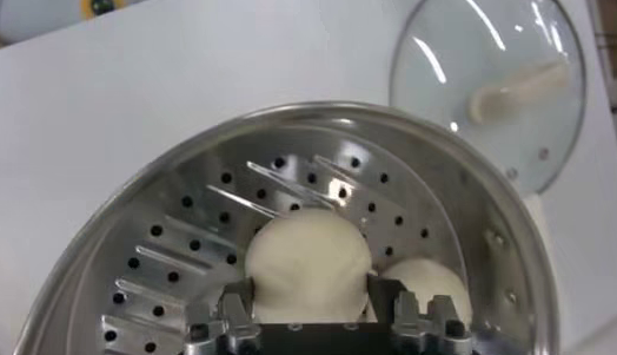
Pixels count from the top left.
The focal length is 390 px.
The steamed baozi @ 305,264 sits 22.5cm from the camera.
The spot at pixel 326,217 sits 23.7cm from the camera.
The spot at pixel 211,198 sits 23.8cm from the camera.
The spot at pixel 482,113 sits 47.0cm from the camera.
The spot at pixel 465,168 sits 22.1cm from the camera.
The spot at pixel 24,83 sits 32.8cm from the camera.
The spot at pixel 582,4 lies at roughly 52.4cm from the camera.
